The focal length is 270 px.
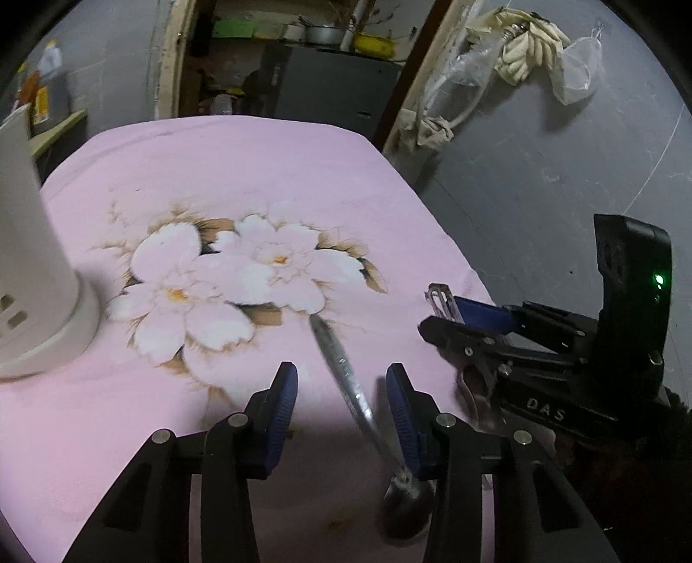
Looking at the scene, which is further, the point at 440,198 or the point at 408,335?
the point at 440,198

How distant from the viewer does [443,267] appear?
231mm

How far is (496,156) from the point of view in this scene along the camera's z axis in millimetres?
566

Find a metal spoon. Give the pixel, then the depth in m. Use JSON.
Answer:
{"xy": [340, 364], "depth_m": 0.137}

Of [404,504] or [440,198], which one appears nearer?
[404,504]

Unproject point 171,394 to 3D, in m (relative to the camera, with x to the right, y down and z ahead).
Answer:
(-0.081, 0.044, 0.103)

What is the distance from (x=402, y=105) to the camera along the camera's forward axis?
67.1 centimetres

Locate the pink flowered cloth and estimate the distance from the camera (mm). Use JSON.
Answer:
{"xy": [260, 173], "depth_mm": 227}

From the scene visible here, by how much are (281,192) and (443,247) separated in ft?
0.548

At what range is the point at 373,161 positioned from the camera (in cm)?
33.0

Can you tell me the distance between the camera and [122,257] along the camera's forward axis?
134 mm

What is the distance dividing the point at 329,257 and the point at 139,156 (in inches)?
9.18

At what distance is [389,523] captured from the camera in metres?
0.092

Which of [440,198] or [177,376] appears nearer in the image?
[177,376]

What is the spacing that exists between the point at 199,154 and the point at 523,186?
69.6cm

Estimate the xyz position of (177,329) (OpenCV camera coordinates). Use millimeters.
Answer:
(-88, 15, 122)

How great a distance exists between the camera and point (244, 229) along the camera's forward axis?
7.06 inches

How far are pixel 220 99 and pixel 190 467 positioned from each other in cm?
170.1

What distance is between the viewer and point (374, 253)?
21.0 centimetres
